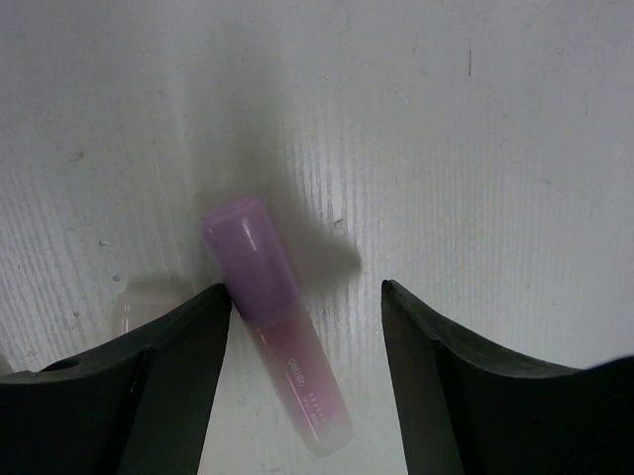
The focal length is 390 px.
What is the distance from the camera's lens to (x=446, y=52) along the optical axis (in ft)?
0.489

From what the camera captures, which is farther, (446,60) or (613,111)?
(613,111)

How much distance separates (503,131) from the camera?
0.164 m

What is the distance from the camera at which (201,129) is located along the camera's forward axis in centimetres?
13.4

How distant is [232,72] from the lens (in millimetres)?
132

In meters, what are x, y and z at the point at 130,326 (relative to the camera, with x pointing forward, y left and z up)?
(0.144, 0.070, -0.032)

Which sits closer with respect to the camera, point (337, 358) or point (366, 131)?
point (366, 131)

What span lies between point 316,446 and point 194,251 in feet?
0.345

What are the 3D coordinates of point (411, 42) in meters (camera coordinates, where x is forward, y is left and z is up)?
(0.145, -0.034, 0.074)

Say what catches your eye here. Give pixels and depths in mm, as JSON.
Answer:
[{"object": "purple highlighter", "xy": [282, 332], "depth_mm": 150}]

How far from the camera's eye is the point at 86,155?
0.415 feet

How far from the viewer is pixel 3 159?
12.1 cm

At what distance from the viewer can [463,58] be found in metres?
0.151

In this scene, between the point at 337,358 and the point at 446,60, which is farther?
the point at 337,358

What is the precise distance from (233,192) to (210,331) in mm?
50

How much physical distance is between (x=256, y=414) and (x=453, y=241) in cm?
11.4

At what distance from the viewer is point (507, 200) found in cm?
17.3

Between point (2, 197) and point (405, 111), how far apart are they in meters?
0.142
